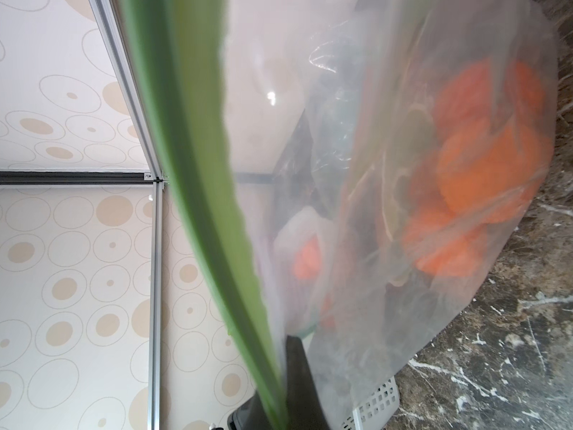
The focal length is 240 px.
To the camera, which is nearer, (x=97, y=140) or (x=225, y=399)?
(x=97, y=140)

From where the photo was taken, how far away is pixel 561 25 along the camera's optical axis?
0.639 ft

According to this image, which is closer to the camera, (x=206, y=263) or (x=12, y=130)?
(x=206, y=263)

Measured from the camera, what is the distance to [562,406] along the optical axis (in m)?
0.206

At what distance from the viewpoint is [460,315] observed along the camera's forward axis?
282mm

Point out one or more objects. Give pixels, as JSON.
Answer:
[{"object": "oranges", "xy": [487, 167]}]

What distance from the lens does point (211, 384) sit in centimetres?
72.7

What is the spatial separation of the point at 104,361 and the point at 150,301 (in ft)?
0.574

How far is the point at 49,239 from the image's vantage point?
2.351ft

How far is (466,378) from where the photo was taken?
28.0 centimetres

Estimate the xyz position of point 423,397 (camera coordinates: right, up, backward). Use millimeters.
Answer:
(192, -237, -335)

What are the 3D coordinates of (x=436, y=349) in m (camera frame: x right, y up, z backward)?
(0.196, -0.164, -0.315)

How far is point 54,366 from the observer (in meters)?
0.633

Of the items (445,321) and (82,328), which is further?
(82,328)

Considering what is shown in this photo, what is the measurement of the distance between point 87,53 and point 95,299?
60.1cm

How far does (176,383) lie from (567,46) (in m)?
0.950

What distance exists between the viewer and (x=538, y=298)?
0.217 m

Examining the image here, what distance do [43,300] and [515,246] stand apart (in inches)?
40.00
